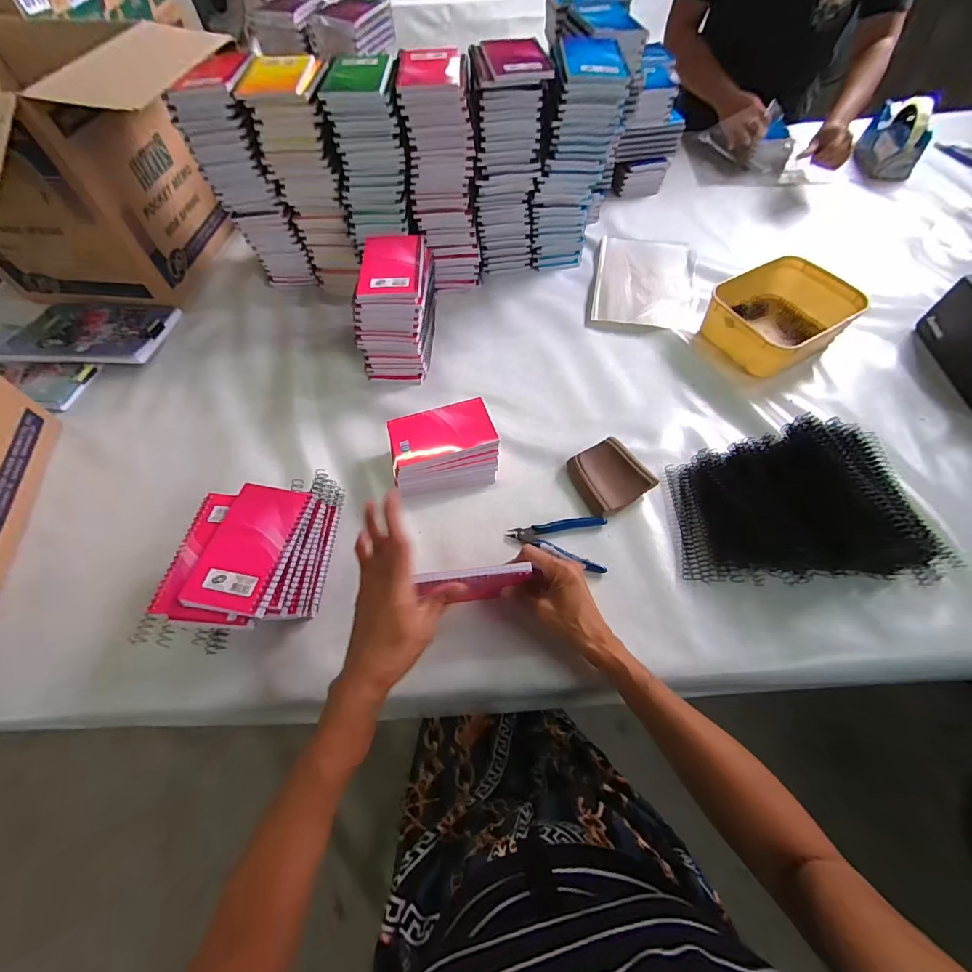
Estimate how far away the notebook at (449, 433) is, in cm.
53.8
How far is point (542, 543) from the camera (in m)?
0.502
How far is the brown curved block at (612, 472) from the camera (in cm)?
53.5
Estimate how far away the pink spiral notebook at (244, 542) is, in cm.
42.3
